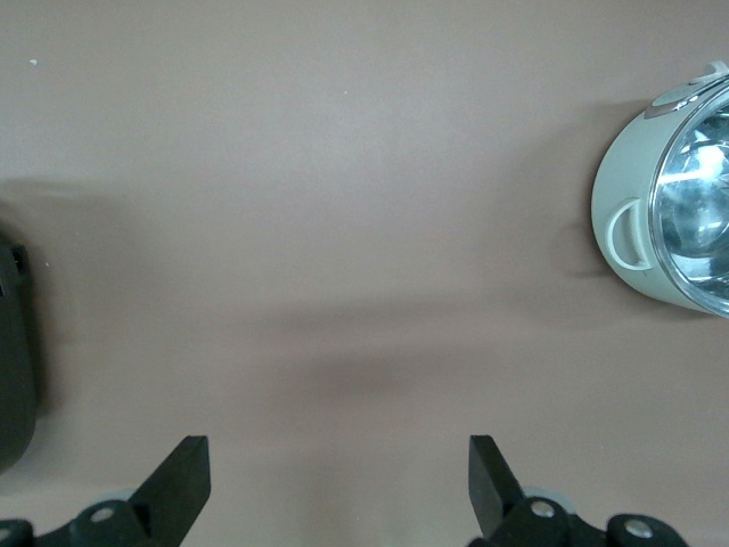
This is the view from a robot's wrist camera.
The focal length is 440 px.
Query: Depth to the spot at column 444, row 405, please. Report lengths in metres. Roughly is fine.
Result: The distance from the camera to the spot at column 444, row 405 is 0.59 metres.
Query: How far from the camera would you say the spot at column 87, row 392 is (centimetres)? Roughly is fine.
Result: The range from the camera to the spot at column 87, row 392 is 60 centimetres.
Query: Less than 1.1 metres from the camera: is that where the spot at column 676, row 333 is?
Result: yes
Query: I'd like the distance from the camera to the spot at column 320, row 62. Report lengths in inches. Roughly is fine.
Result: Along the camera's viewing axis, the spot at column 320, row 62 is 21 inches out.
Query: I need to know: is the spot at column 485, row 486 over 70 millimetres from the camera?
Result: yes
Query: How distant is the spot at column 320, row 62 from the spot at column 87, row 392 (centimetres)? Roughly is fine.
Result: The vector from the spot at column 87, row 392 to the spot at column 320, row 62 has a length of 53 centimetres.
